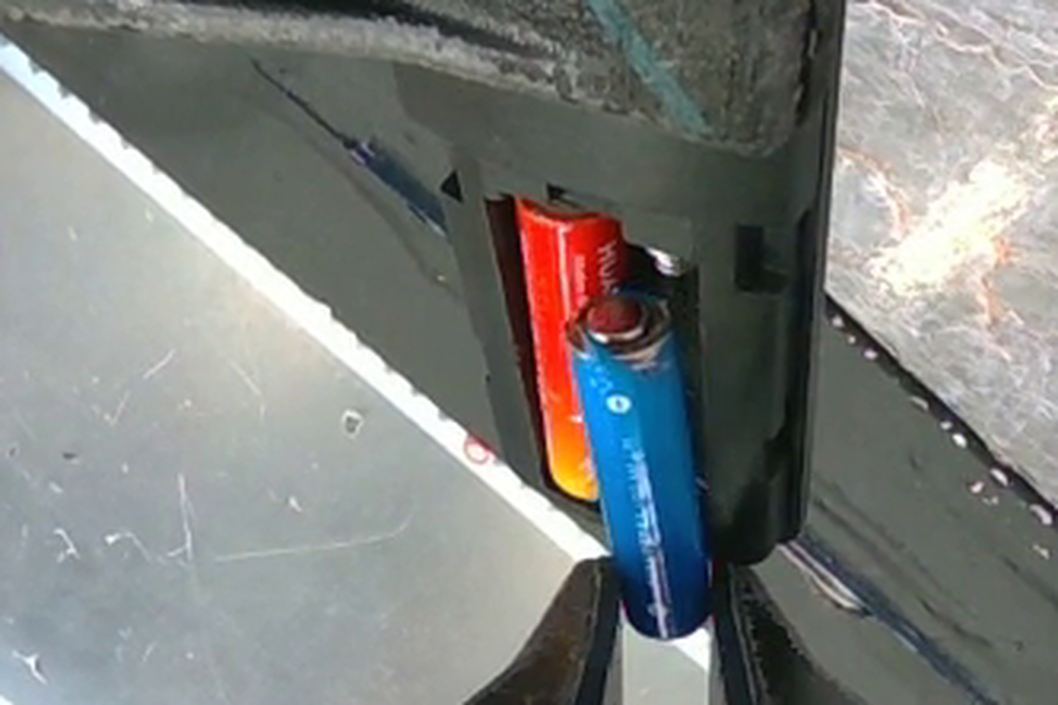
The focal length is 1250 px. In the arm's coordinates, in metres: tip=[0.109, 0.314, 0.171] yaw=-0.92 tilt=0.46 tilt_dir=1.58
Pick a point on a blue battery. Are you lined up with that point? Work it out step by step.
Blue battery: at (627, 350)
Going straight down, the gripper lands at: (931, 113)
Error right in the picture ~ 0.003 m
Error up in the picture ~ 0.042 m (measured parallel to the ground, though from here the point appears below the landing spot)
Picture right, in the arm's axes = (cos(yaw), sin(yaw)) = (cos(-0.92), sin(-0.92)) = (0.606, -0.796)
Picture up, in the arm's axes = (-sin(yaw), cos(yaw)) = (0.796, 0.606)
Move = error right * picture right + error up * picture up = 0.003 * (0.606, -0.796) + 0.042 * (0.796, 0.606) = (0.035, 0.023) m
Target = tip + move = (0.109, 0.314) + (0.035, 0.023) = (0.144, 0.337) m
Distance to move = sqrt(0.035**2 + 0.023**2) = 0.042 m
Lined up (within 0.02 m)? 0.042 >= 0.02, so no
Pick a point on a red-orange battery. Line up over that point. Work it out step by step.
Red-orange battery: at (570, 246)
Going straight down, the gripper lands at: (931, 113)
Error right in the picture ~ -0.004 m
Error up in the picture ~ 0.049 m (measured parallel to the ground, though from here the point appears below the landing spot)
Picture right, in the arm's axes = (cos(yaw), sin(yaw)) = (cos(-0.92), sin(-0.92)) = (0.606, -0.796)
Picture up, in the arm's axes = (-sin(yaw), cos(yaw)) = (0.796, 0.606)
Move = error right * picture right + error up * picture up = -0.004 * (0.606, -0.796) + 0.049 * (0.796, 0.606) = (0.037, 0.033) m
Target = tip + move = (0.109, 0.314) + (0.037, 0.033) = (0.146, 0.347) m
Distance to move = sqrt(0.037**2 + 0.033**2) = 0.050 m
Lined up before the move (within 0.02 m)? 0.050 >= 0.02, so no
